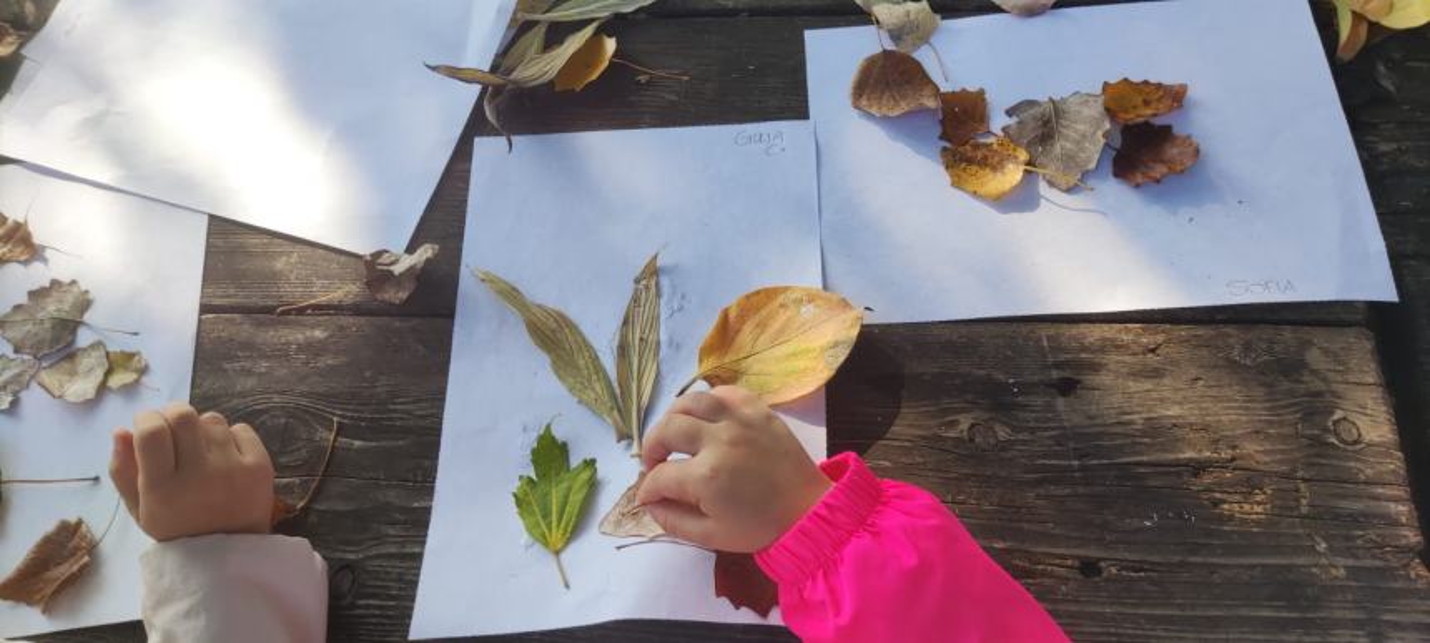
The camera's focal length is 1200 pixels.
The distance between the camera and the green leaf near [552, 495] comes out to 0.671 m.
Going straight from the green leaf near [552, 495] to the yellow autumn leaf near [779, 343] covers 0.153 m.
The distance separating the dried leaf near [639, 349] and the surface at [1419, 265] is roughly 0.450 m.
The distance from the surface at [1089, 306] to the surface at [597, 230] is 0.296 m.
